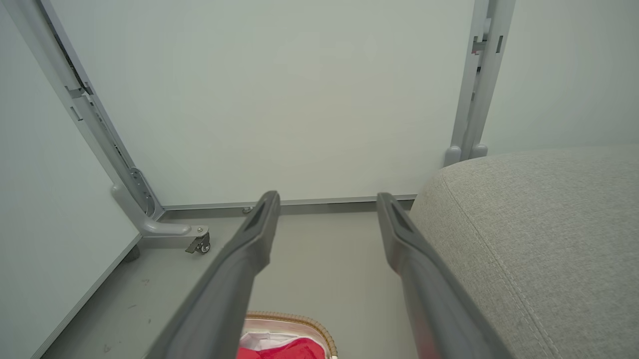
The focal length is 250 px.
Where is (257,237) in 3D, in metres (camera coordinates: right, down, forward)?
(-0.021, 0.020, 0.084)

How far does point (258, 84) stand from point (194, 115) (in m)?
0.209

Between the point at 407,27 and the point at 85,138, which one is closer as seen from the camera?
the point at 407,27

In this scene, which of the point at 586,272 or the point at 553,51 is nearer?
the point at 586,272

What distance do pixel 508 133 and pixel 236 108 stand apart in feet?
2.379

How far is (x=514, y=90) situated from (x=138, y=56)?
3.044 ft

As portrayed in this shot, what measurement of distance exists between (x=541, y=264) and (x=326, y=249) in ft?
1.768

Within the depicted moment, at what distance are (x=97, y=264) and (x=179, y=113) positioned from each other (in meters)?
0.441

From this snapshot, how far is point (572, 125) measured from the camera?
608 mm

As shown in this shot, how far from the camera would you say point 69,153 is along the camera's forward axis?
546mm

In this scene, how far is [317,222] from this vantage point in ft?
2.678

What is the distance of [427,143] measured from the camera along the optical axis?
0.667 meters

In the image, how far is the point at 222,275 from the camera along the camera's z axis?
0.070 meters

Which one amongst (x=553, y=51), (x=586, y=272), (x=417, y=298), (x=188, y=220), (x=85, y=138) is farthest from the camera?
(x=188, y=220)

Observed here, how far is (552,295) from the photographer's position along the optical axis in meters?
0.206

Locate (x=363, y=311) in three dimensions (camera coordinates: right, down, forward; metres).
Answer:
(0.101, 0.298, 0.550)

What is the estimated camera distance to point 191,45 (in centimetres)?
56.9

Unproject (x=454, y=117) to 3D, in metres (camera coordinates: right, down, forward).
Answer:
(0.348, -0.160, 0.623)

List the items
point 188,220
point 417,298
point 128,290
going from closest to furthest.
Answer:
1. point 417,298
2. point 128,290
3. point 188,220

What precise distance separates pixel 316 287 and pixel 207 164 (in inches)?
19.12

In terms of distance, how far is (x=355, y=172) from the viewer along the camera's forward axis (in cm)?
73.3

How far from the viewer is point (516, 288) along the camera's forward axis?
22.7 cm

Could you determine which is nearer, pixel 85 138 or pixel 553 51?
pixel 553 51
